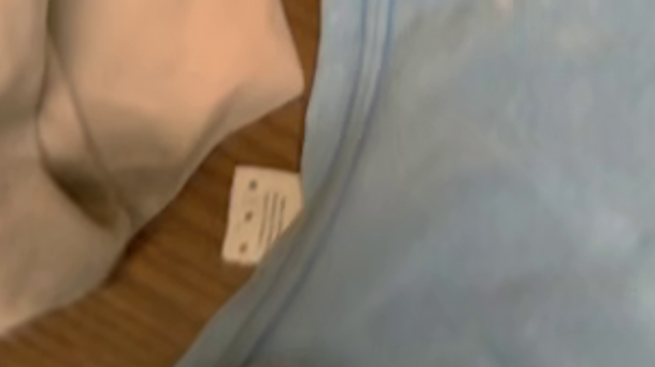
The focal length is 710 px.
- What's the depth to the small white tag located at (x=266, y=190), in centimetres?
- 19.6 centimetres.
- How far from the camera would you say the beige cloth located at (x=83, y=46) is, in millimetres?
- 158 millimetres.
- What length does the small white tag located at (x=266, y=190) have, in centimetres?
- 2.7 centimetres.
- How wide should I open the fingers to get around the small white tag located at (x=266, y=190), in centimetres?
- 1.7 centimetres.
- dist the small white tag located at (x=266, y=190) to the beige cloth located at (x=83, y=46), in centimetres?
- 5.8 centimetres.
